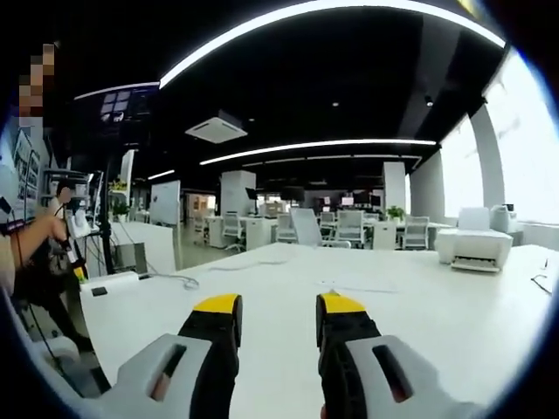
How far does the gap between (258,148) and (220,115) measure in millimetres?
1785

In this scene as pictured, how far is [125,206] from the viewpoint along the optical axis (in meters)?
2.255

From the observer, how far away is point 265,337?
0.912 ft

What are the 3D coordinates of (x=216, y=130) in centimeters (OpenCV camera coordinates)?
(-118.0, -154.1, 308.6)

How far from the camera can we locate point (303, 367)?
0.646ft

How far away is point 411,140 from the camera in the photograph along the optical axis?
305.9cm

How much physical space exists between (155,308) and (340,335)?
43.0 cm

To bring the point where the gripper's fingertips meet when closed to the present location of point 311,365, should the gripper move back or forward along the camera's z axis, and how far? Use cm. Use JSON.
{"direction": "forward", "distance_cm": 7.4}

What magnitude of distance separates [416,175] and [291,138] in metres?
4.081

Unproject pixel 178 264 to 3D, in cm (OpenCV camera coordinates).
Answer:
(-135.0, 69.9, 215.0)

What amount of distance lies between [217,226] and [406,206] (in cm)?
542.4

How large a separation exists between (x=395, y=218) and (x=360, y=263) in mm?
2988

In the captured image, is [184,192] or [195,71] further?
[184,192]

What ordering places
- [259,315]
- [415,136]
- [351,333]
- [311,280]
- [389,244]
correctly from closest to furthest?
[351,333], [259,315], [311,280], [389,244], [415,136]

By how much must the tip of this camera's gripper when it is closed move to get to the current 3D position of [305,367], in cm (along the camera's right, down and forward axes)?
(2.8, 17.4, 7.1)

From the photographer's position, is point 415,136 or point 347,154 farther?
point 347,154

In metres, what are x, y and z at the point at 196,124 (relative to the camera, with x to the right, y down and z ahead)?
(-1.491, -1.585, 2.808)

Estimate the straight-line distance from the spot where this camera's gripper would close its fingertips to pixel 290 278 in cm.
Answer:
49.8

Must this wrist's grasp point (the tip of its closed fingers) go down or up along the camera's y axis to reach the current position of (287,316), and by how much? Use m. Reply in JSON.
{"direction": "down", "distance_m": 0.173}

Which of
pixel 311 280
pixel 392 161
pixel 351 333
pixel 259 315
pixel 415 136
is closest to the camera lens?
pixel 351 333

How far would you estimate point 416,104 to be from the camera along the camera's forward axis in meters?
2.017

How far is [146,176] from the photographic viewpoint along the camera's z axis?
422.4 cm

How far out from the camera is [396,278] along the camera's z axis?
519 mm

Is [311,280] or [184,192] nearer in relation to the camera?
[311,280]

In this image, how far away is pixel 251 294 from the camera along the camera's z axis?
0.463 metres

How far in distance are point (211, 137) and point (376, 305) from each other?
12.689 feet

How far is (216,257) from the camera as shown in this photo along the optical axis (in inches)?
136.69
